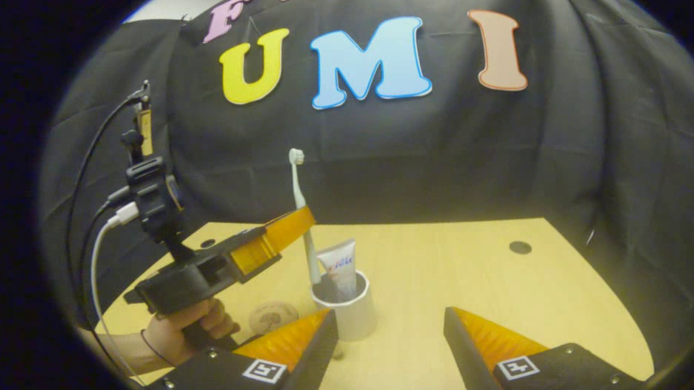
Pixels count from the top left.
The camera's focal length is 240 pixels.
How much distance separates the camera from the pale wooden bench at 435,261 (m)? Number only.
=> 0.416
How much distance separates the camera from the cup at 353,310 (m)? Number only.
=> 0.246
How much distance separates the camera from the point at 456,368 (m)? Number only.
=> 0.187
How much distance separates the camera from the point at 566,162 (m)? Number only.
=> 0.455
How much distance separates the camera from the point at 486,40 (m)? Number only.
=> 0.424
How much distance separates the camera from the point at 518,57 (m)? Number only.
=> 0.414
From where the camera stands, is the point at 481,326 or the point at 265,181 closer?
=> point at 481,326
Estimate the camera's range to the point at 268,113. Measure in m. Number only.
=> 0.675
